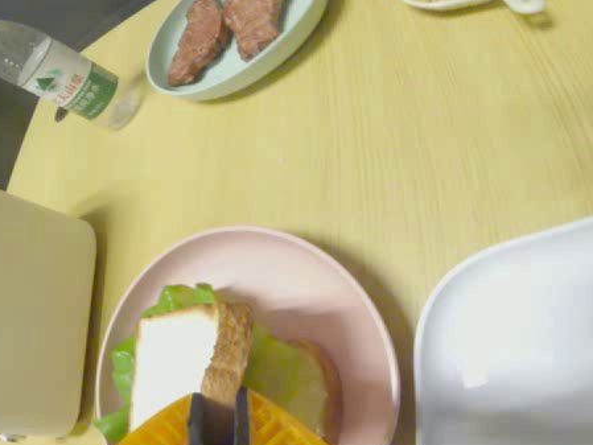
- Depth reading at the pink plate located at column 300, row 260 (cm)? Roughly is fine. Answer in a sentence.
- I'd say 24 centimetres.
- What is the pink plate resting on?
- It is resting on a light yellow table with a wood-grain look.
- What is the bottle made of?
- The bottle seems to be made of clear plastic.
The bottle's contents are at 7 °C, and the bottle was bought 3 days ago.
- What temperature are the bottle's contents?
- The bottle's contents are at 7 °C.
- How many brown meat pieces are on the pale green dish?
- There are two brown meat pieces on the dish.
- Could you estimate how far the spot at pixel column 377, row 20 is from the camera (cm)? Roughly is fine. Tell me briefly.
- Maybe 31 centimetres.
